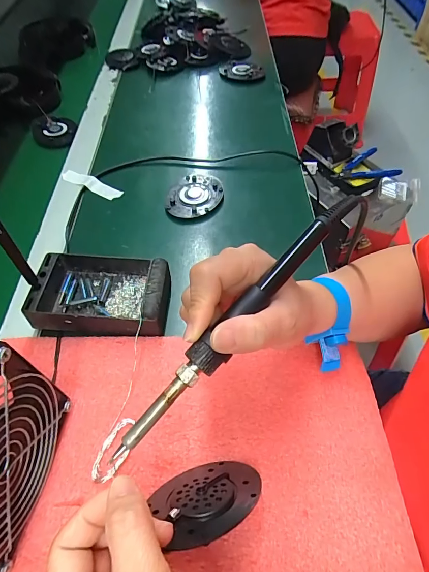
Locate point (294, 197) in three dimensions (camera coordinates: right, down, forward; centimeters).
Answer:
(10.5, -11.6, 46.4)

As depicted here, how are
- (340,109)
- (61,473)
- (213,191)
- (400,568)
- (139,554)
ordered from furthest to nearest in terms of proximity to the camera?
(340,109) > (213,191) > (61,473) > (400,568) > (139,554)

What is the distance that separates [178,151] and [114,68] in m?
0.307

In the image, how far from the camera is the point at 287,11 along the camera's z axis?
1.069 meters

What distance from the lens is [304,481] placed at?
261 mm

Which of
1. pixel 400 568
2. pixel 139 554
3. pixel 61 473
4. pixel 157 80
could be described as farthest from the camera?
pixel 157 80

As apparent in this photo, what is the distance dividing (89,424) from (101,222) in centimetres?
24.7

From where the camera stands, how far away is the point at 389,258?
35.5 centimetres

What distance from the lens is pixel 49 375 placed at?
0.310 meters

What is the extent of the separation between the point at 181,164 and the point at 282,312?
1.201 ft

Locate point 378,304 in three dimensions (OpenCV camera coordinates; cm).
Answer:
(13.9, 1.5, 29.7)

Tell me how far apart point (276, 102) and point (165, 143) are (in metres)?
0.226

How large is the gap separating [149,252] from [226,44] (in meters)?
0.524

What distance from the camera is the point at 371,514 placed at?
0.815ft

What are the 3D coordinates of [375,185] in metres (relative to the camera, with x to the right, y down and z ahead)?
(0.287, -0.179, 0.627)

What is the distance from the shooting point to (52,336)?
0.338 m

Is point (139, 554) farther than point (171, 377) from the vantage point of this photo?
No

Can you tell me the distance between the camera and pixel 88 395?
30.1 cm

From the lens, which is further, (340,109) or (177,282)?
(340,109)

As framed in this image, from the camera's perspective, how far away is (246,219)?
0.441 m

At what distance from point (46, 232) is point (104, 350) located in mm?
200

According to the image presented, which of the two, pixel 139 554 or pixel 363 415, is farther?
pixel 363 415

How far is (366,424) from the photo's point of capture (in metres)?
0.284
